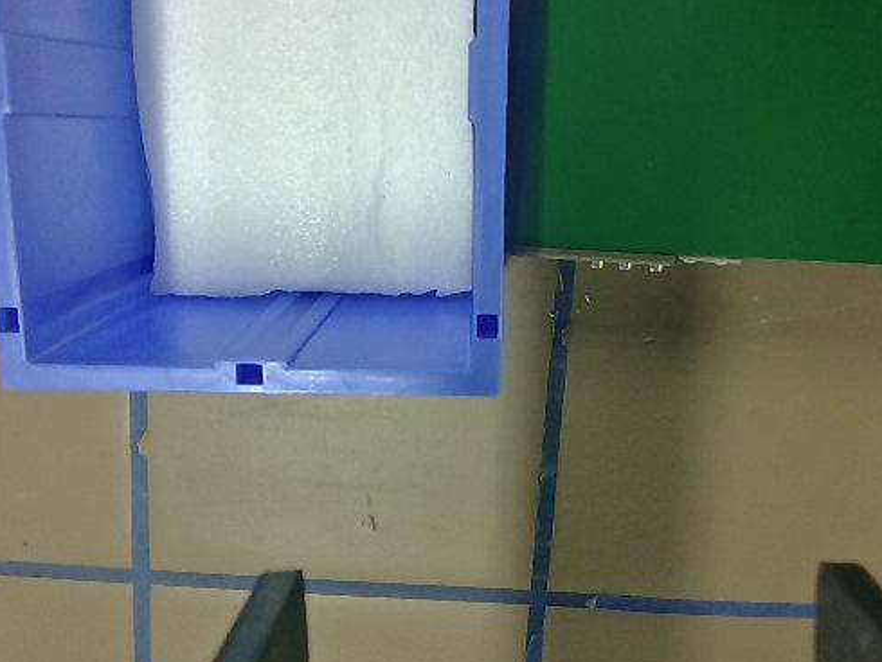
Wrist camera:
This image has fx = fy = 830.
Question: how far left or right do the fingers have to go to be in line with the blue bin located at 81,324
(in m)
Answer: Left: 0.196m.

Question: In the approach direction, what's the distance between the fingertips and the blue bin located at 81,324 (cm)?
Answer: 21.5cm.

